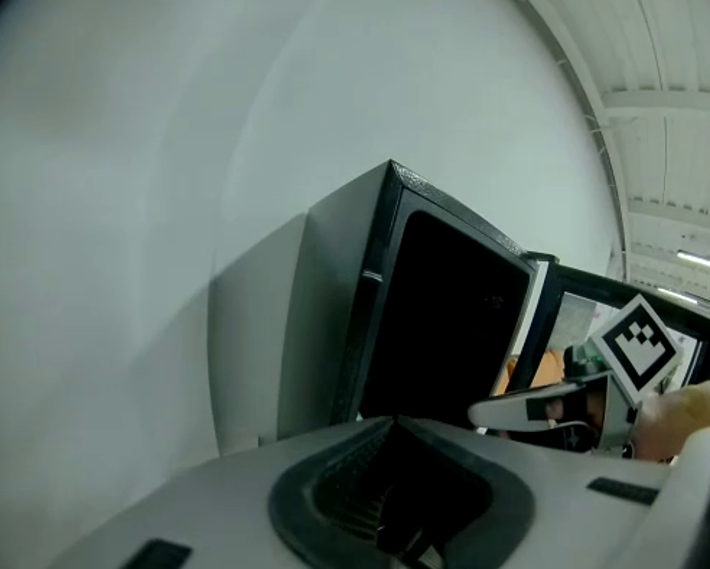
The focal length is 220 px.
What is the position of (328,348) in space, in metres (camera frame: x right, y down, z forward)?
(-0.033, 0.075, 0.252)

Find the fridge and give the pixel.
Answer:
(436,328)

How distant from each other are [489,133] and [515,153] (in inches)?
7.89

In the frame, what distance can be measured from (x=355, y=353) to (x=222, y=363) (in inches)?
17.76

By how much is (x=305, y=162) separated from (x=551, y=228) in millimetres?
1376

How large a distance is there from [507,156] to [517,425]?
1021 mm

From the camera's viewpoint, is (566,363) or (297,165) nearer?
(566,363)

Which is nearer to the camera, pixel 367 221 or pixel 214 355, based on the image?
pixel 367 221

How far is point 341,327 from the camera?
0.224 metres

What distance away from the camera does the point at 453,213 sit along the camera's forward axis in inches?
9.04

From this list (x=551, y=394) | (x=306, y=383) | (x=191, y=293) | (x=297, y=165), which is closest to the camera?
(x=551, y=394)

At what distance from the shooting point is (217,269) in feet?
1.505

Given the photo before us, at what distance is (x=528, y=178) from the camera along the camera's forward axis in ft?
2.661

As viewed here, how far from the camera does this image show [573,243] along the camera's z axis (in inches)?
46.94

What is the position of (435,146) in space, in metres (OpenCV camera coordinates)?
(0.231, -0.432, 0.596)

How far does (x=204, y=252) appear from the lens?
1.260 ft

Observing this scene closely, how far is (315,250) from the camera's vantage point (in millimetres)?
376

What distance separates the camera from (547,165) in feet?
2.842
